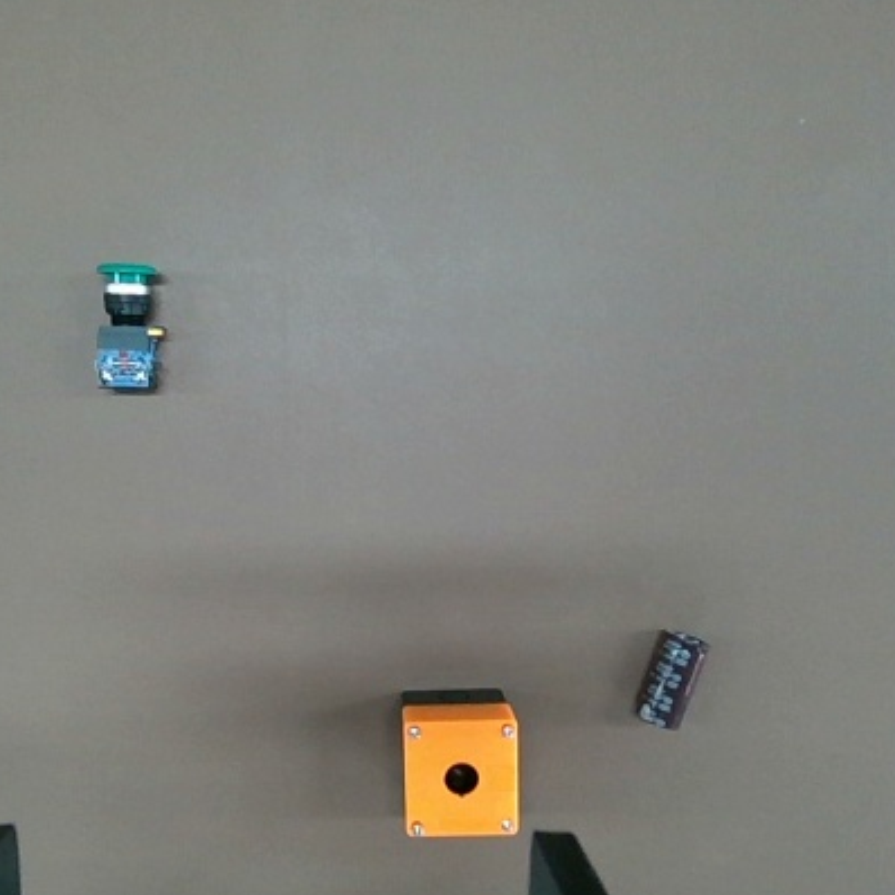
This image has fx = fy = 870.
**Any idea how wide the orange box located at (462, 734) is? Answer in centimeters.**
7.1

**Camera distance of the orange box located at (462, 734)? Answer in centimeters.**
55.2

